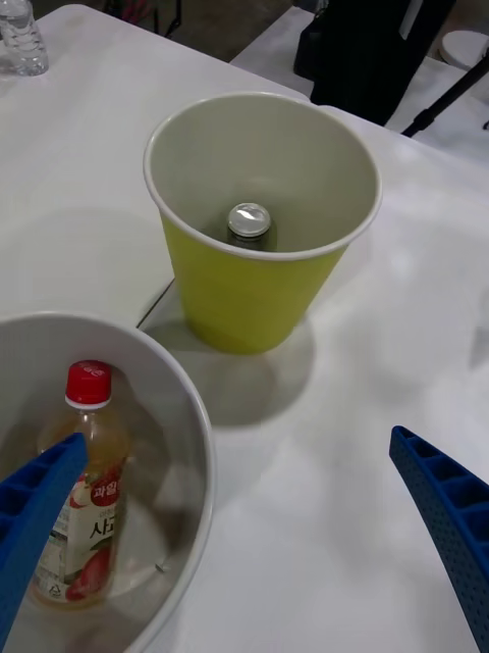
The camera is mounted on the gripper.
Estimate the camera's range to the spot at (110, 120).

about 70 centimetres

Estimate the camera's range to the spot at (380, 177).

about 35 centimetres

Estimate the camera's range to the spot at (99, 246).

about 57 centimetres

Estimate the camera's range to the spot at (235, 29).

about 254 centimetres

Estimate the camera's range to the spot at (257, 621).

about 38 centimetres

